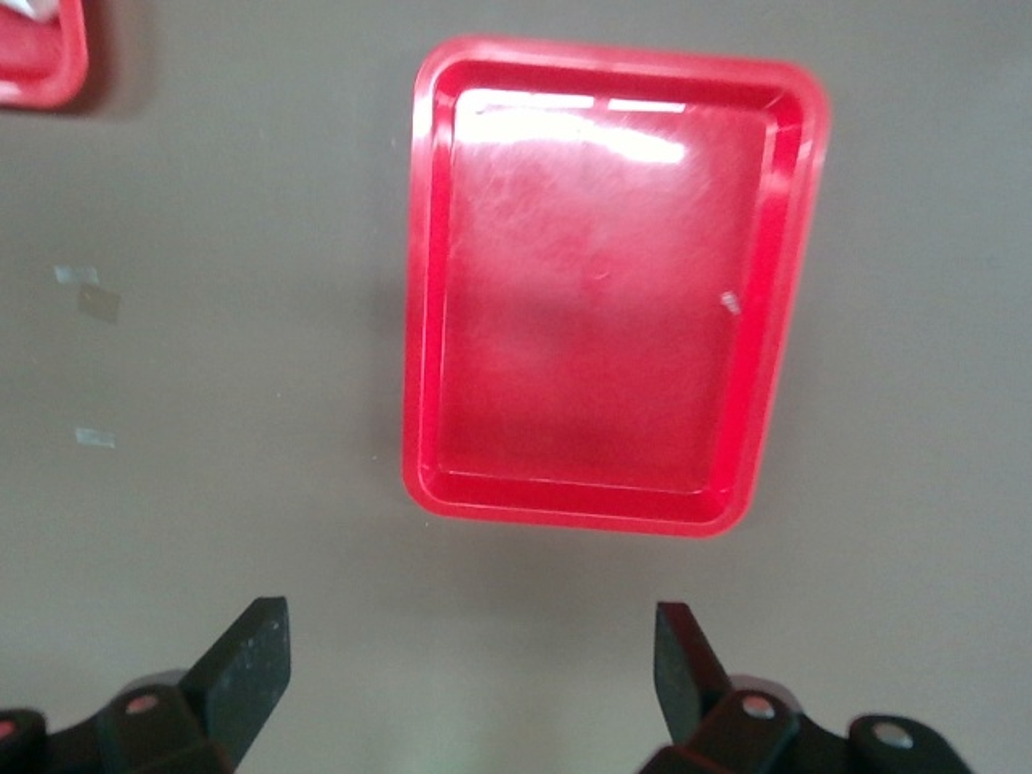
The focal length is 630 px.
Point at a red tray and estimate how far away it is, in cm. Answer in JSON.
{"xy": [615, 197], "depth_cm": 43.8}
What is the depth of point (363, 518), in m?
0.52
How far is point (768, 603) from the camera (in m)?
0.53
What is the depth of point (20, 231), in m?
0.46
